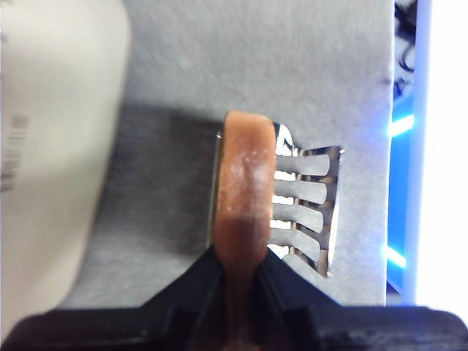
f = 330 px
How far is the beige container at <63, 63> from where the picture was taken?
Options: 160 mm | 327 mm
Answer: 160 mm
